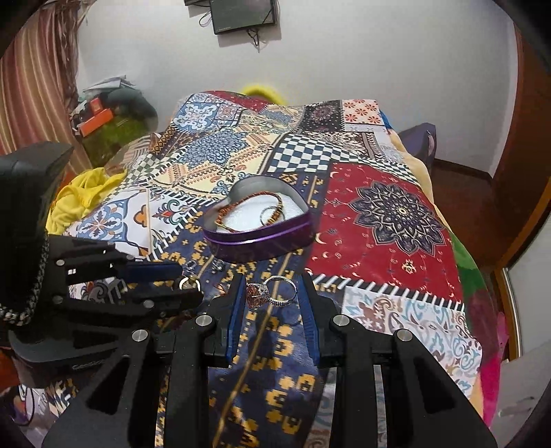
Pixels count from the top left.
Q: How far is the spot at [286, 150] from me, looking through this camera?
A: The estimated depth of the spot at [286, 150] from the camera is 0.320 m.
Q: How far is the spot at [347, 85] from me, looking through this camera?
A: The estimated depth of the spot at [347, 85] from the camera is 1.063 m.
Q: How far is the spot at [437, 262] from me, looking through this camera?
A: The estimated depth of the spot at [437, 262] from the camera is 0.152 m.
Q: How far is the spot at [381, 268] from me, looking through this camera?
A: The estimated depth of the spot at [381, 268] from the camera is 0.154 m.
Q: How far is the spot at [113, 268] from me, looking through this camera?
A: The estimated depth of the spot at [113, 268] from the camera is 0.125 m.
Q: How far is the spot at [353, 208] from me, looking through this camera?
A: The estimated depth of the spot at [353, 208] from the camera is 0.216 m.
